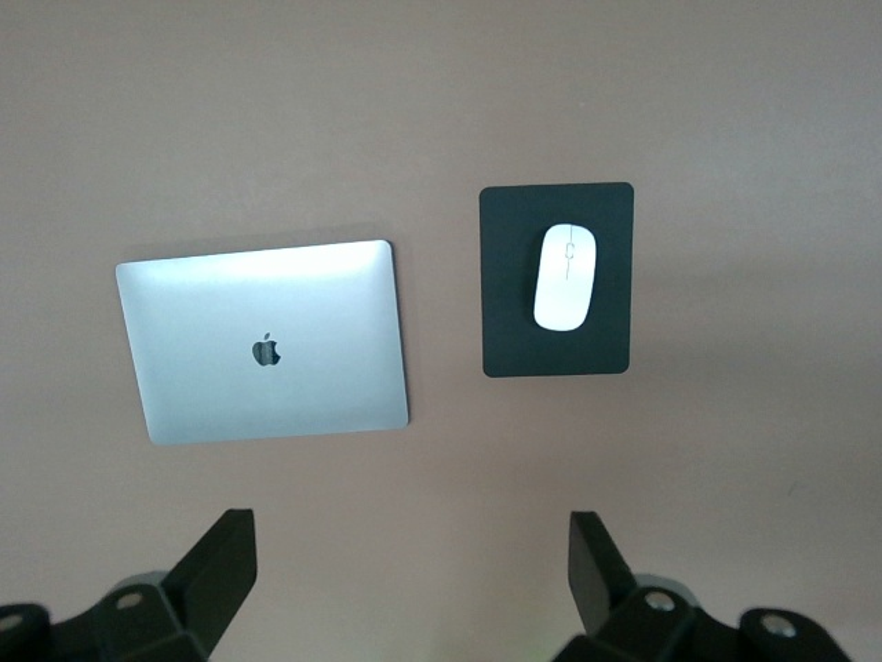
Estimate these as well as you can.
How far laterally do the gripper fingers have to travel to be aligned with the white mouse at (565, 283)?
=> 0.136 m to the right, approximately.
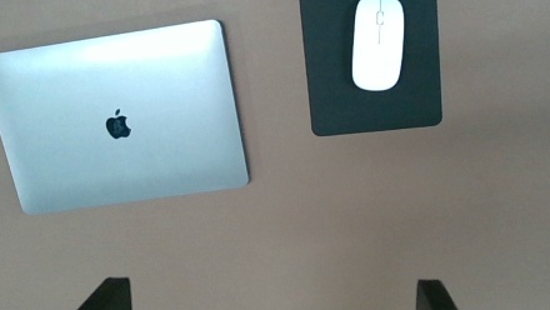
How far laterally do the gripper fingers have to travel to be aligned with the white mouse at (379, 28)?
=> 0.097 m to the right, approximately.
